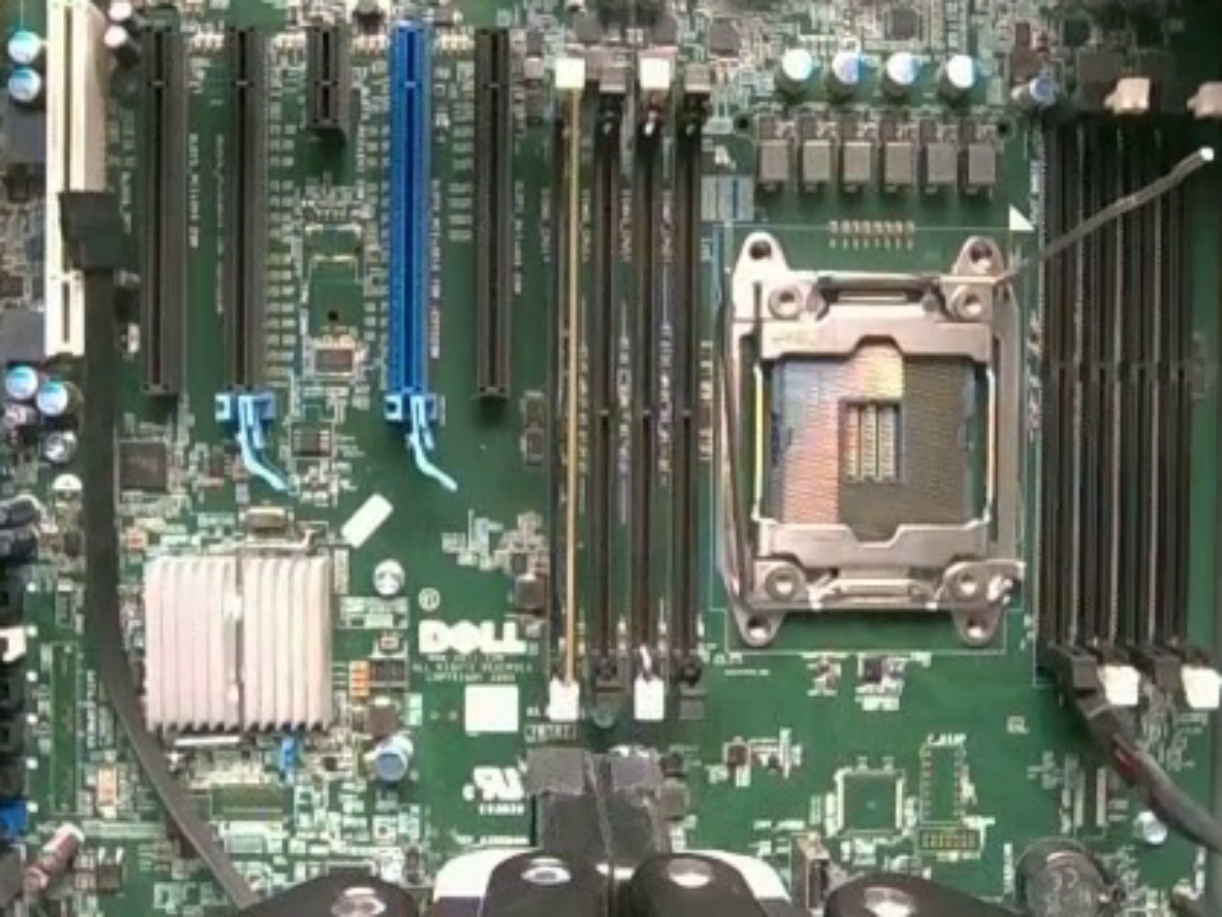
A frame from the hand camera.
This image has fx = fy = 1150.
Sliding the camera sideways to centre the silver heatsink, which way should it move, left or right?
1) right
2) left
2)
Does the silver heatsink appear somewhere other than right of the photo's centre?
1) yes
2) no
1)
